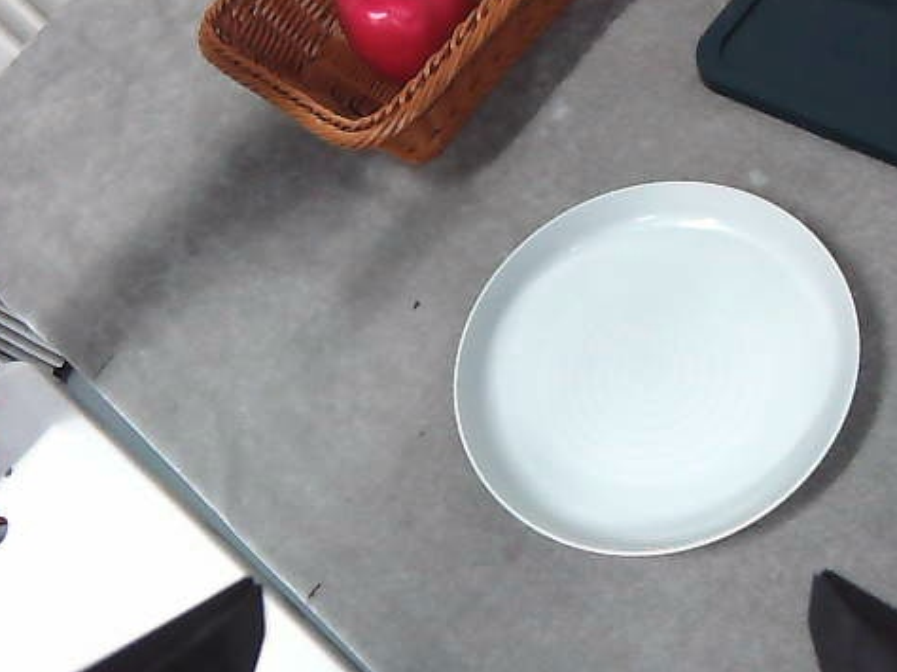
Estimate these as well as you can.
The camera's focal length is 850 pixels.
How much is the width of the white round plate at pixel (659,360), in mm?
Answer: 185 mm
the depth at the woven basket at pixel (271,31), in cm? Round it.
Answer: 56 cm
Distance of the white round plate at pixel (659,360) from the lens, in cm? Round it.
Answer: 40 cm
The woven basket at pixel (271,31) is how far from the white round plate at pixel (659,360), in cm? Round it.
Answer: 35 cm
